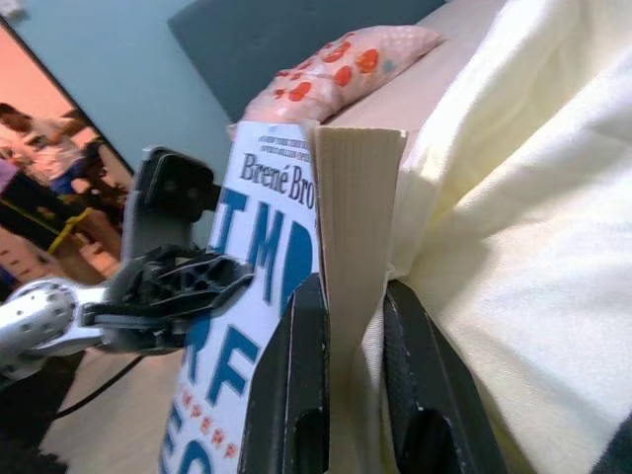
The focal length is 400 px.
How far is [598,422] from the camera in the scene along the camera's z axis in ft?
0.229

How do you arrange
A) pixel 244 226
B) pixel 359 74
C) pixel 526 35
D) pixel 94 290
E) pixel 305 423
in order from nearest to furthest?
pixel 305 423, pixel 526 35, pixel 244 226, pixel 94 290, pixel 359 74

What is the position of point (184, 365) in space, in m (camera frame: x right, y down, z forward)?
(-0.061, 0.062, 0.185)

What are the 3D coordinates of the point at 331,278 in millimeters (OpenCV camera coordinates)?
(3, 10, 82)

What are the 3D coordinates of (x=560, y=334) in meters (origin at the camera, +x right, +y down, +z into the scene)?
(0.050, 0.021, 0.082)

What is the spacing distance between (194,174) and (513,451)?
0.219 metres

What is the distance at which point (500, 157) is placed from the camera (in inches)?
4.56

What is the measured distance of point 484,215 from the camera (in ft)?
0.361

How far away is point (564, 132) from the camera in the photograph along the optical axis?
100mm

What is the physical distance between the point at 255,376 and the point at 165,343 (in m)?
0.148

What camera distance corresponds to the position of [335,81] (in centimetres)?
96.0

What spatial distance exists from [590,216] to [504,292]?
0.028 metres

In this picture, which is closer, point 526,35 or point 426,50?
point 526,35

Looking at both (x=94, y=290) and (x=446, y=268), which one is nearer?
(x=446, y=268)

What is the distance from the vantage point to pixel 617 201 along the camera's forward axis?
0.093 meters

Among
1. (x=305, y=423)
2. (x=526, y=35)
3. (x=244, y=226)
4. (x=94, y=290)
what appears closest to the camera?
(x=305, y=423)

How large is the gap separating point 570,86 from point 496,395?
0.090 meters

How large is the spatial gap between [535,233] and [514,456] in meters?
0.055

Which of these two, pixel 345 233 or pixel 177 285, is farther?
pixel 177 285

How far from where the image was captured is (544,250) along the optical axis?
100 mm

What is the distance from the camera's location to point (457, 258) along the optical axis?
112 mm

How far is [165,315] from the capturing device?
0.191 meters

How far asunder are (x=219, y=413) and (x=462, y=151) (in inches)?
5.18
